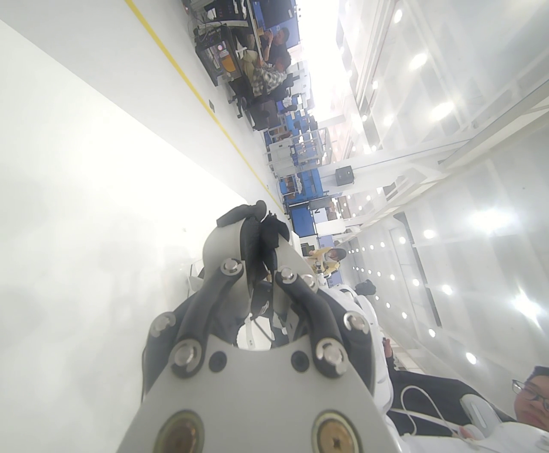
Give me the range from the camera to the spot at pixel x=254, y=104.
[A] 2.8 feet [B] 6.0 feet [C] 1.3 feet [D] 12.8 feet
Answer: D
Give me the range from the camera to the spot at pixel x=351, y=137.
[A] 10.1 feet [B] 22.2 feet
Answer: B
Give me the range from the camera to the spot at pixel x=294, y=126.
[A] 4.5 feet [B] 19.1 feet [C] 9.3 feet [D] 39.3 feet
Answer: B
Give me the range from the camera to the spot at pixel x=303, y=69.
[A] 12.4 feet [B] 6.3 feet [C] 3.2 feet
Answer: A
